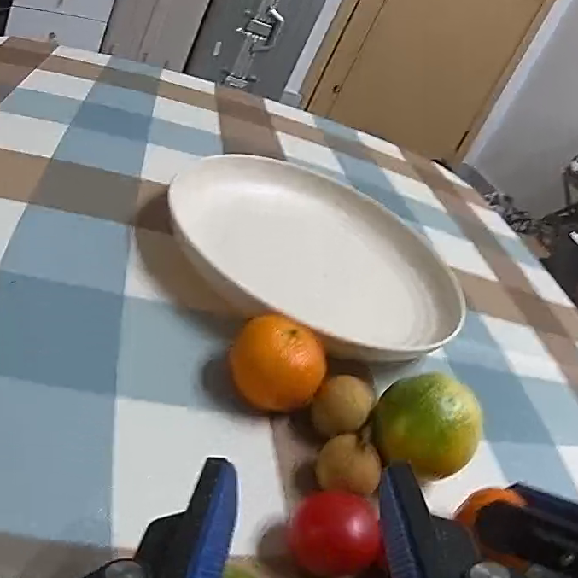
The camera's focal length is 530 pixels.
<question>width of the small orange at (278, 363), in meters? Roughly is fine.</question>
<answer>0.04 meters.</answer>
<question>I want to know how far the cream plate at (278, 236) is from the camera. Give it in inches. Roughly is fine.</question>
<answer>15 inches.</answer>
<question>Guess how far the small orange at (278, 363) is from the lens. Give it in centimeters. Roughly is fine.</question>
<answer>24 centimeters.</answer>
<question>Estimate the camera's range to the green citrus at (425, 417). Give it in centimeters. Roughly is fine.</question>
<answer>23 centimeters.</answer>
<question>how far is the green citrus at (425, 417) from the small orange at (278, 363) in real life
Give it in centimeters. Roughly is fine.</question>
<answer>7 centimeters.</answer>
